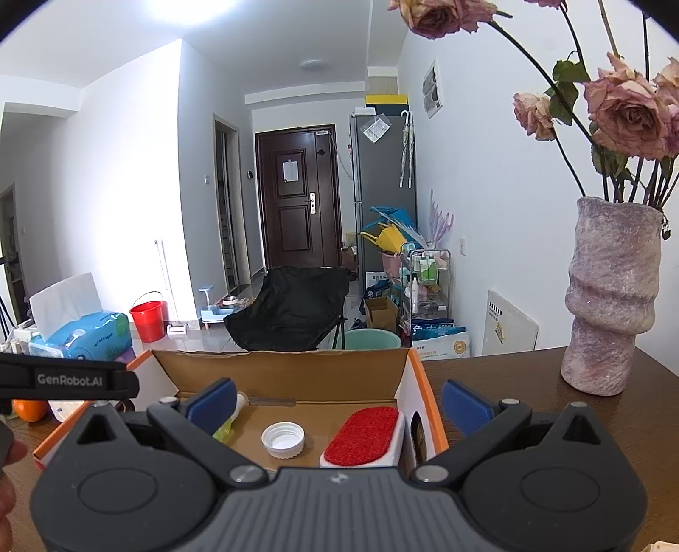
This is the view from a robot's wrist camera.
Checking pixel column 356, row 446 against pixel column 257, row 250, the one with less depth is pixel column 356, row 446.
Of pixel column 364, row 331 and pixel column 313, row 85, the one sitting further away is pixel column 313, row 85.
The straight-line distance between pixel column 364, row 331 and pixel column 308, row 412 is 163 cm.
From the camera's viewpoint, the closer of pixel column 283, row 105 and pixel column 425, row 74 is pixel column 425, row 74.
Looking through the camera, pixel column 308, row 412 is about 34 cm away.
